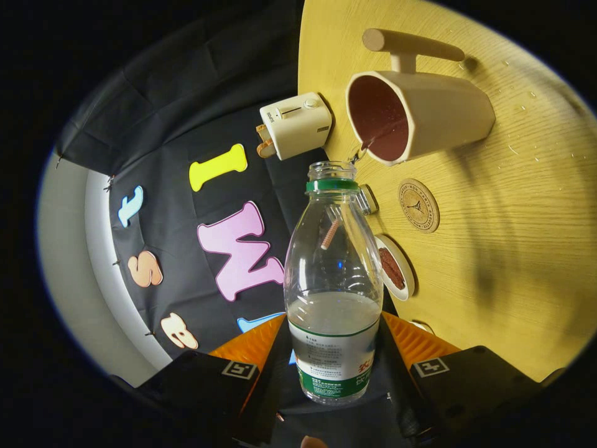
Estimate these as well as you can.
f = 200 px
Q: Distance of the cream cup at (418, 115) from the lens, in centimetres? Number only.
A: 7.8
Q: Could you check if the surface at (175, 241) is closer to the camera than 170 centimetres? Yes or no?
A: Yes.
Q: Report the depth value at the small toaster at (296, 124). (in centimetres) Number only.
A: 40.6
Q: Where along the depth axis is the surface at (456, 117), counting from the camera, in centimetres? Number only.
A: 8.1
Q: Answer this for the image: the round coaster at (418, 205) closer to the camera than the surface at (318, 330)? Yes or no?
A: No.
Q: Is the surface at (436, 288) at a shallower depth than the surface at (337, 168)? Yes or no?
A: No.
